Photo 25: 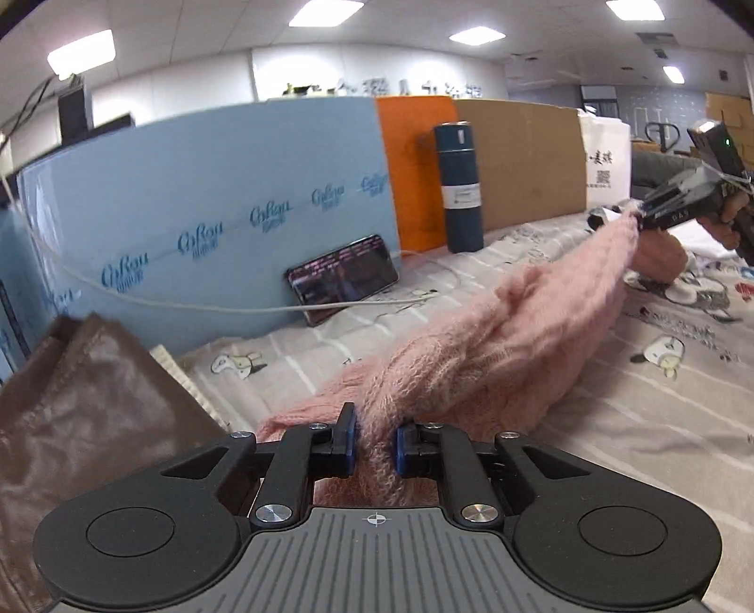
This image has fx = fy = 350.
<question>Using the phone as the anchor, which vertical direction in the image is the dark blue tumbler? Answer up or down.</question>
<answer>up</answer>
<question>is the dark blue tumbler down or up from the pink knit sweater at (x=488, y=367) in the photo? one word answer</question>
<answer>up</answer>
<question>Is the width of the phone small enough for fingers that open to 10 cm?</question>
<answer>yep</answer>
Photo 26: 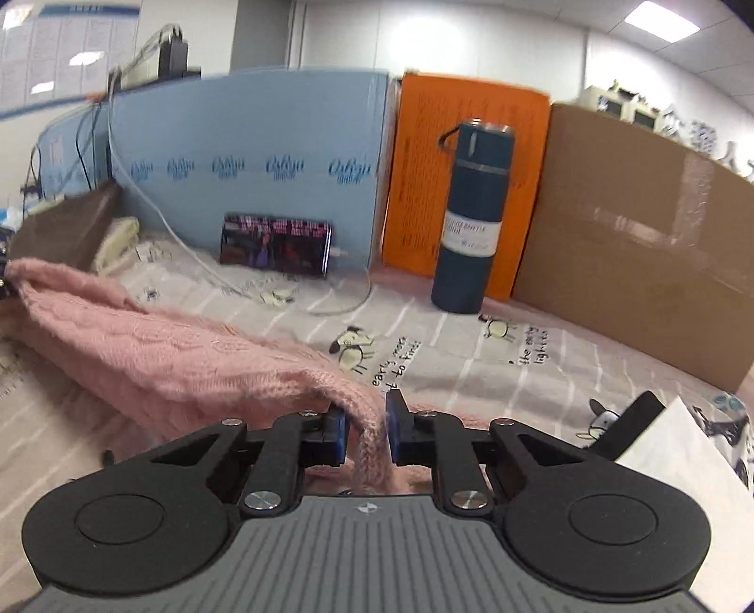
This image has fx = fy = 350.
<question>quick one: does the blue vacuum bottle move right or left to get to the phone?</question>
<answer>left</answer>
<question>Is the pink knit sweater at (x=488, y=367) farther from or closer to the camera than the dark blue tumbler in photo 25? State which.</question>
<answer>closer</answer>
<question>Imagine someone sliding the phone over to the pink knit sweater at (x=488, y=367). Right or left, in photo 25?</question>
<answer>right</answer>
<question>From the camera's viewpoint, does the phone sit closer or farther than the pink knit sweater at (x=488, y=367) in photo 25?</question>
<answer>farther</answer>
